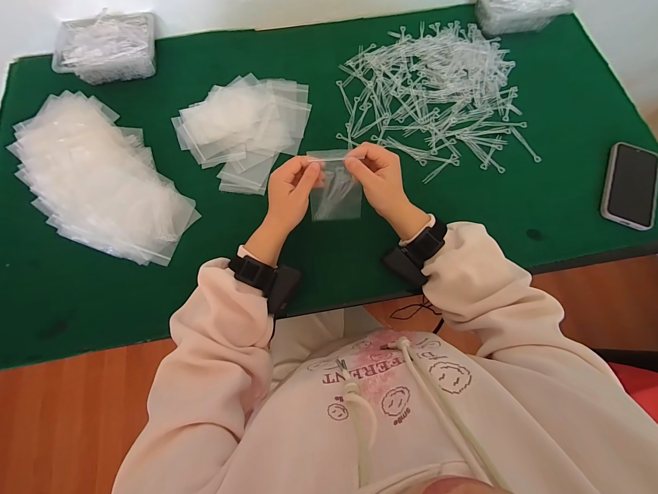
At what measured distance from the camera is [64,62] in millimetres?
518

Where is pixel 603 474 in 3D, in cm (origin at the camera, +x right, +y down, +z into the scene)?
(19.1, 15.8, 19.9)

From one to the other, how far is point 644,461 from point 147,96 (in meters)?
0.796

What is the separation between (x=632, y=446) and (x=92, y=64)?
0.862 meters

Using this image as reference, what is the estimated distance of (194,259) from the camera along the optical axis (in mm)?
467

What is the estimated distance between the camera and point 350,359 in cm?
36.5

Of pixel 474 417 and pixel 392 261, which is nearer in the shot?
pixel 474 417

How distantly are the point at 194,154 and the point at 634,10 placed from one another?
4.402ft

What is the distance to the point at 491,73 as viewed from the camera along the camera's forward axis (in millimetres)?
564

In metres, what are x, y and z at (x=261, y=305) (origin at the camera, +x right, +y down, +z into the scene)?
(-0.090, 0.079, 0.385)

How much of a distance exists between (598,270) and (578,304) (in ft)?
0.585

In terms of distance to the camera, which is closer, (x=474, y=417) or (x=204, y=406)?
(x=474, y=417)

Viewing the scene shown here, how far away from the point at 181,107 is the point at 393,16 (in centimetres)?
49.4

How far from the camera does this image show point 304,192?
398 mm

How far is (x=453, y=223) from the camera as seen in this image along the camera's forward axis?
43.6 cm

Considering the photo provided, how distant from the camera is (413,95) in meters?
0.561

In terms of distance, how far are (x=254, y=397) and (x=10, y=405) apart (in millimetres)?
1235

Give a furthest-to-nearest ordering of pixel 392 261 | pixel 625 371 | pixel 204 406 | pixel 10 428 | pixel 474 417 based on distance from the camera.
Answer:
pixel 10 428, pixel 625 371, pixel 392 261, pixel 204 406, pixel 474 417

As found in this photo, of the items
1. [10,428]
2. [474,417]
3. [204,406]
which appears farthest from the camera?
[10,428]

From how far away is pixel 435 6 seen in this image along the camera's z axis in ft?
2.080

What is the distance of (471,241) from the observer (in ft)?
1.284

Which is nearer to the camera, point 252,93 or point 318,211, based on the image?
point 318,211

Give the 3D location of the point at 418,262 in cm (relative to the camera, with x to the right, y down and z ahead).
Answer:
(13.3, 2.2, 42.3)
